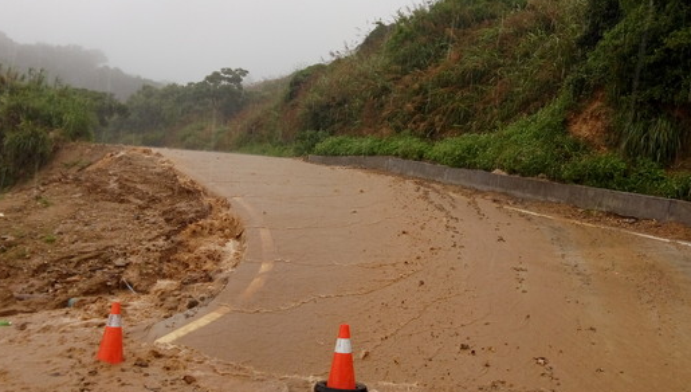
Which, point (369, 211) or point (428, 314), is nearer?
point (428, 314)

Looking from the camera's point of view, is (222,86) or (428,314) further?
(222,86)

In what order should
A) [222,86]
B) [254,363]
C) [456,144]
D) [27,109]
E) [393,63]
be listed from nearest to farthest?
[254,363]
[456,144]
[27,109]
[393,63]
[222,86]

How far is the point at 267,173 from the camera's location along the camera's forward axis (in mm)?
17122

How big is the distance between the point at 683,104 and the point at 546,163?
9.28 feet

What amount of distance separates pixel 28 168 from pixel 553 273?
62.7ft

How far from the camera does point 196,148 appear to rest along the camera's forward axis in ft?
157

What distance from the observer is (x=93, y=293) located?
749 cm

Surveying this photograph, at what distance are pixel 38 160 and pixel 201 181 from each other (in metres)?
10.6

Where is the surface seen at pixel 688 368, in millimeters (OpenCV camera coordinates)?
(2643, 1325, 5165)

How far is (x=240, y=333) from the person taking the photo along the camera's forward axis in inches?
218

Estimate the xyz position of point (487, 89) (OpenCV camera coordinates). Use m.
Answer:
(4.41, -3.31, 20.38)

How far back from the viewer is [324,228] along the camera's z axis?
9860 mm

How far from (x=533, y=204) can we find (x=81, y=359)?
10.4m

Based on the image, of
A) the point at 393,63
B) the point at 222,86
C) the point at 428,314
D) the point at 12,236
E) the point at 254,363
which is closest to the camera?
the point at 254,363

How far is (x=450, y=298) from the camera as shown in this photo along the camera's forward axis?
6674 millimetres

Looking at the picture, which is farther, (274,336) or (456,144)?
(456,144)

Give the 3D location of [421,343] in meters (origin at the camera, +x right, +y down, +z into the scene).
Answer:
(0.63, 1.21, 5.46)

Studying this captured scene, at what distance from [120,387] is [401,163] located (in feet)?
52.3

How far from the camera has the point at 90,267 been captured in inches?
334

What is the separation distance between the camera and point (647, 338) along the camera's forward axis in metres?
5.78

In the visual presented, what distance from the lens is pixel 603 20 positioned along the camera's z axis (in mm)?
14917

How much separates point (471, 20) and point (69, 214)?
18.5 metres
